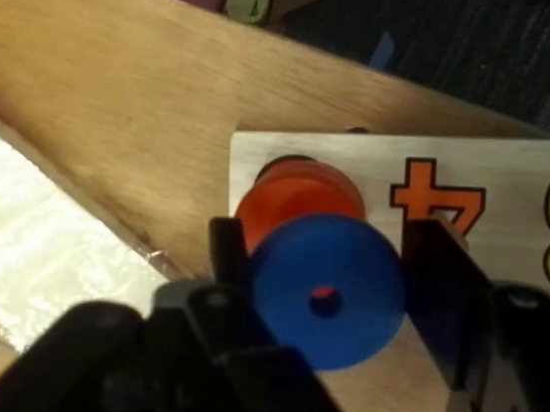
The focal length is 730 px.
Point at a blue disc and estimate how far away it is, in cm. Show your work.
Pixel: (327, 274)
Edge pixels: (286, 222), (374, 352)
Size in the image = √((374 − 286)² + (352 − 222)²) = 157 px
Real size ≈ 3.6 cm
Depth = focal length × real size ÷ size in the image = 730 × 3.6 ÷ 157 = 16.7 cm
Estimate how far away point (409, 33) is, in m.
1.055
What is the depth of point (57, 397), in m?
0.099
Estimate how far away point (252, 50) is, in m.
0.246
